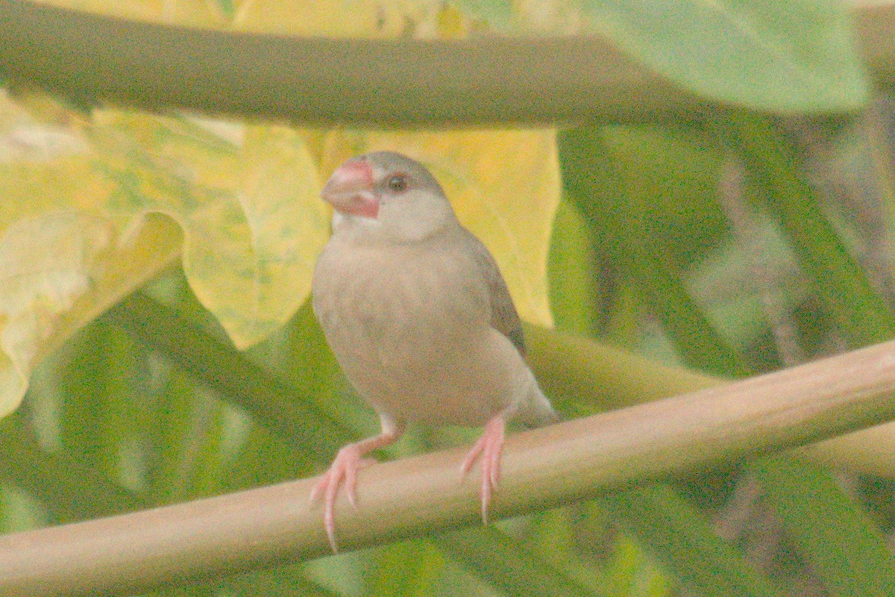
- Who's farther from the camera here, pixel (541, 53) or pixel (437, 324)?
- Given pixel (541, 53) and pixel (437, 324), the farther one from the lens is pixel (437, 324).
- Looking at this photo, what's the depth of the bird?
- Measured from the camera, the bird is 364 mm away.
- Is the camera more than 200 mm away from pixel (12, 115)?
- Yes
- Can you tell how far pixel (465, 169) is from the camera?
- Looking through the camera, pixel (465, 169) is about 351 mm away.
